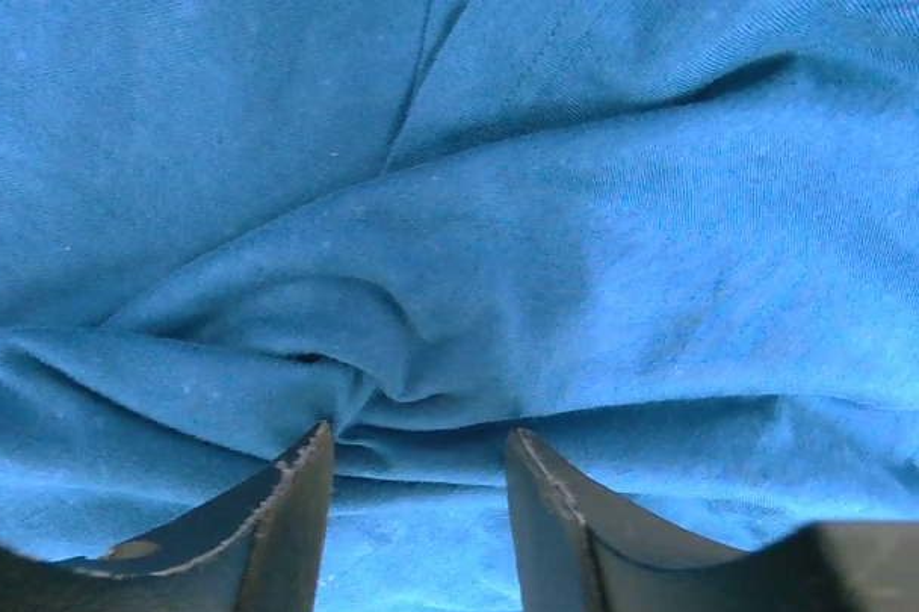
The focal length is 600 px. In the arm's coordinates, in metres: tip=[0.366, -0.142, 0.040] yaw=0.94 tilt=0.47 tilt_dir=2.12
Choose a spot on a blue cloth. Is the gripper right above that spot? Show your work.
Blue cloth: at (614, 227)
Where the gripper would land: (420, 430)
Gap right in the picture ≈ 0.044 m
Gap up in the picture ≈ 0.052 m
Picture right, in the arm's axes = (cos(yaw), sin(yaw)) = (cos(0.94), sin(0.94)) = (0.590, 0.808)
Picture up, in the arm's axes = (-sin(yaw), cos(yaw)) = (-0.808, 0.590)
Move = gap right × picture right + gap up × picture up = 0.044 × (0.590, 0.808) + 0.052 × (-0.808, 0.590) = (-0.016, 0.066) m
New position = tip + move = (0.366, -0.142) + (-0.016, 0.066) = (0.350, -0.076) m
Length of the move = √((-0.016)² + 0.066²) = 0.068 m
Lined up (within 0.02 m)? 0.068 ≥ 0.02, so no
